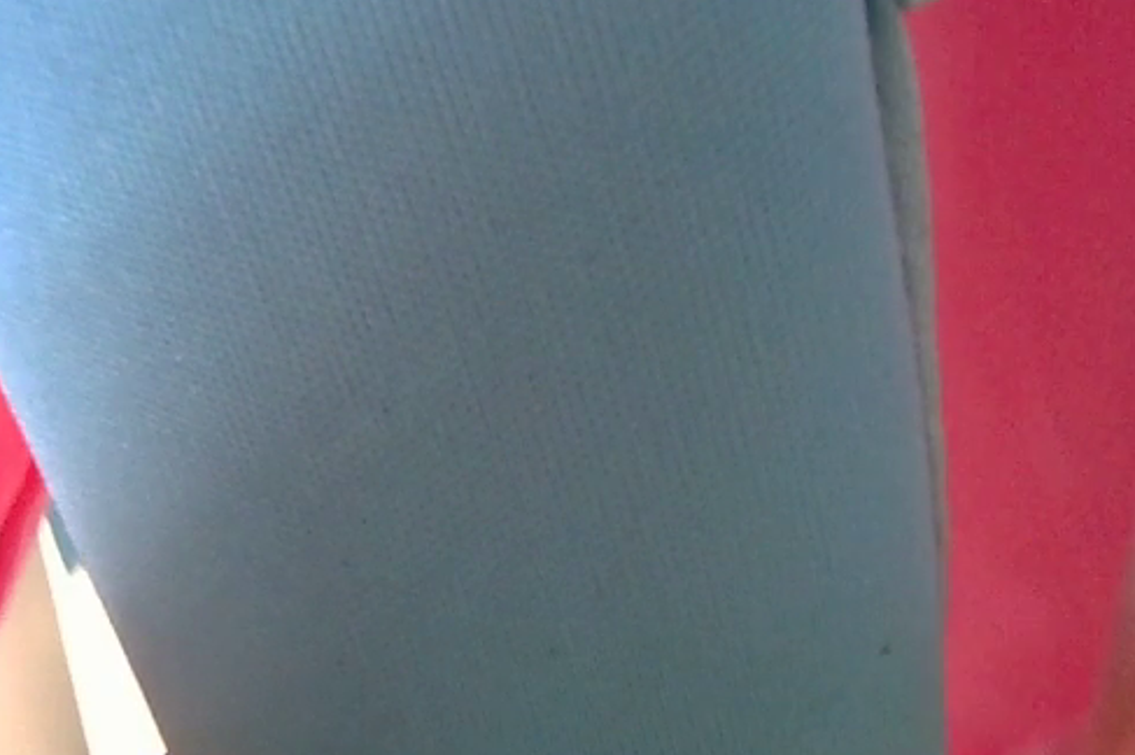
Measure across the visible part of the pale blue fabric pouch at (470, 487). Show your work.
True size ≈ 5.9 cm
Edge pixels: (50, 487), (940, 487)
Size in pixels = 940 - 50 = 890 px
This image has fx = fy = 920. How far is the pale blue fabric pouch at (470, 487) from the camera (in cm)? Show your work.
Depth = focal length * true size / size in pixels = 920 * 5.9 / 890 = 6.1 cm
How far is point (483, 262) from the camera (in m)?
0.05
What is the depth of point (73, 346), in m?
0.05
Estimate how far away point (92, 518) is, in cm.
5.8
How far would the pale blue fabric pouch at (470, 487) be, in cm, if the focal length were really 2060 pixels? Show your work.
Depth = focal length * true size / size in pixels = 2060 * 5.9 / 890 = 13.7 cm
